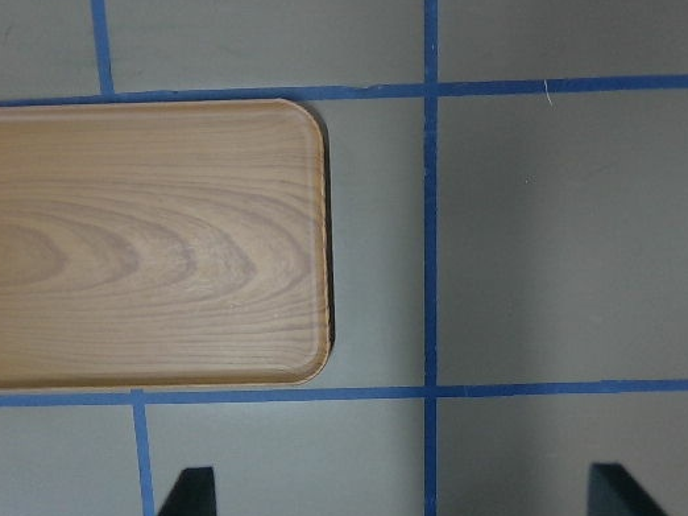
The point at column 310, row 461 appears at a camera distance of 20.3 inches.
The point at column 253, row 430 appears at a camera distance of 20.2 inches.
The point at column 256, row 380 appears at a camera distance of 19.8 inches.
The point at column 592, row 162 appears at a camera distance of 18.2 inches.
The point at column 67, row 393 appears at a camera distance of 20.1 inches.
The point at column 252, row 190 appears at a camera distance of 18.6 inches.
